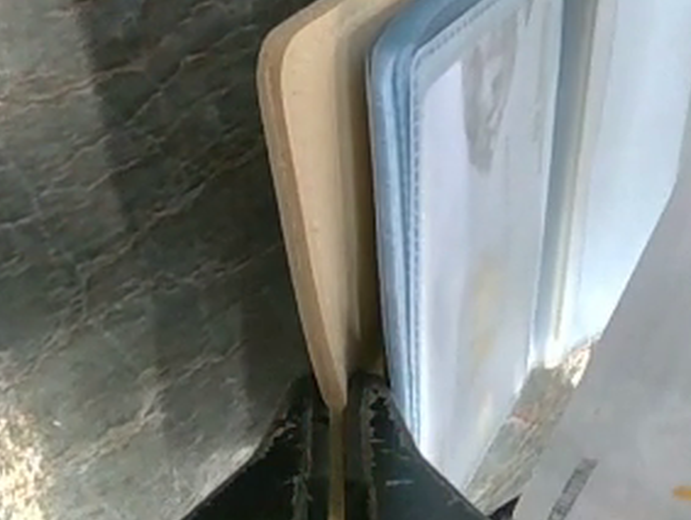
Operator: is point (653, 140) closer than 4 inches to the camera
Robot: no
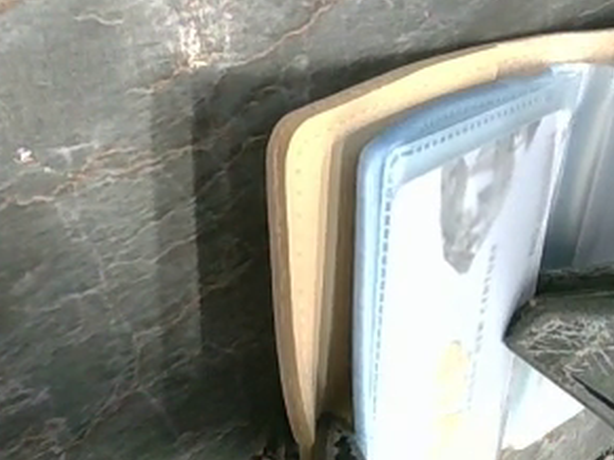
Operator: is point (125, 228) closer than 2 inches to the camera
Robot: no
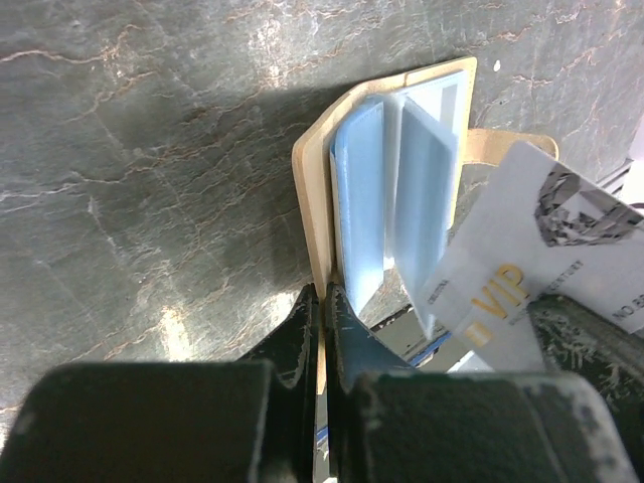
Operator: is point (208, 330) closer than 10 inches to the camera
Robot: yes
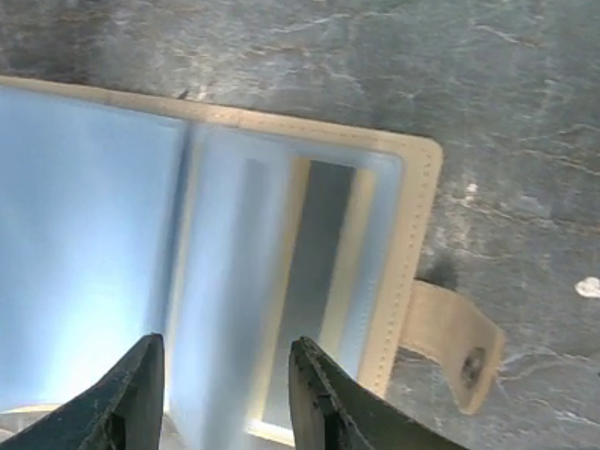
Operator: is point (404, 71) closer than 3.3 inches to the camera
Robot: no
